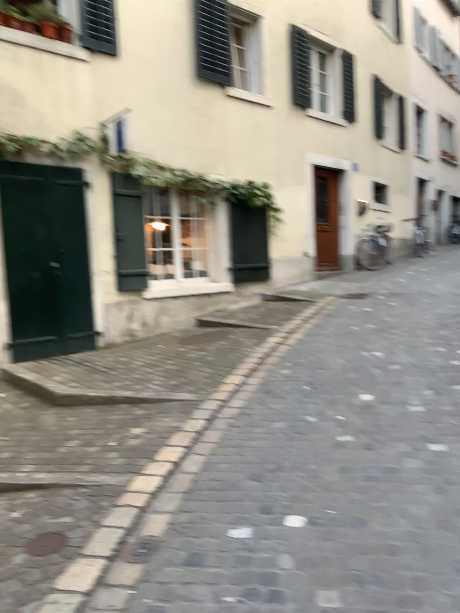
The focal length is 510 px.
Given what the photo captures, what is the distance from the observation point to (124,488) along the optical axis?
293 centimetres

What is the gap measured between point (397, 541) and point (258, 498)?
0.75 m

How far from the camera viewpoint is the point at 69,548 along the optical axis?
2.40 m

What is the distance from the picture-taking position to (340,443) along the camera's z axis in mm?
3273

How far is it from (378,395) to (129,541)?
227cm

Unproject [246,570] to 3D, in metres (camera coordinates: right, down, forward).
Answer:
(0.07, 1.13, 2.20)

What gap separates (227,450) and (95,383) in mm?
1931

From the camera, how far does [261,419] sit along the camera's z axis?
3795 millimetres

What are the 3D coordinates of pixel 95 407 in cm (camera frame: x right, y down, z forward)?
(-114, 86, 432)

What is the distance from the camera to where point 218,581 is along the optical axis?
215 centimetres

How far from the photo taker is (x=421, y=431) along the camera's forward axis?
10.8 feet

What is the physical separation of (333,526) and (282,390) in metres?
1.94

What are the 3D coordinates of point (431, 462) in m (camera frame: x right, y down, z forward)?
(1.13, 0.89, 2.91)

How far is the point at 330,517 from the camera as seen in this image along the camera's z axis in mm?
2502

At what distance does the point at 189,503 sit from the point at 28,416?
209 cm

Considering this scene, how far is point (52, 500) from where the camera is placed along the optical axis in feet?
9.38

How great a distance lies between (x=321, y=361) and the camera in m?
4.98
